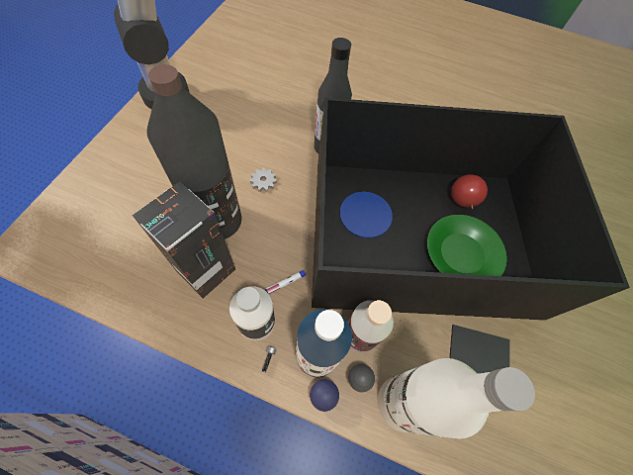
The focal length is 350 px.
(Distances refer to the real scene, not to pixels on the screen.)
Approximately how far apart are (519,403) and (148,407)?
45.01 inches

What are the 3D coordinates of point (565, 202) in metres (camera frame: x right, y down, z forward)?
(0.398, -0.056, 0.567)

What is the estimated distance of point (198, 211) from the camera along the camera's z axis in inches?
17.28

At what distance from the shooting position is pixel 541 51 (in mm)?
940

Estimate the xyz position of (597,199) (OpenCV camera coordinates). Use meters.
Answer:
(0.579, -0.078, 0.729)

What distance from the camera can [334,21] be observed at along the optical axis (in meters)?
0.945

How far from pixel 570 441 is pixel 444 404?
0.348 m

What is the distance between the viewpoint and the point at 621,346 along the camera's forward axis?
59.2cm

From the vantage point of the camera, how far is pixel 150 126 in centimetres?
42.2

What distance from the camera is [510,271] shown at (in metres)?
0.639

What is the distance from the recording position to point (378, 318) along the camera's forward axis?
446 millimetres

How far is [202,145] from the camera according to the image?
0.431 meters

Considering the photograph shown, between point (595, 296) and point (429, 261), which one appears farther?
point (429, 261)

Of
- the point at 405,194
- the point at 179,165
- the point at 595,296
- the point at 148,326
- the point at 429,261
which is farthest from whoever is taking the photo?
the point at 405,194

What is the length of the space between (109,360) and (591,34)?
2.875 metres

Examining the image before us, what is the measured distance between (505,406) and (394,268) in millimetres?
374

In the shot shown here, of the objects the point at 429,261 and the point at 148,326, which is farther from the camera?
the point at 429,261
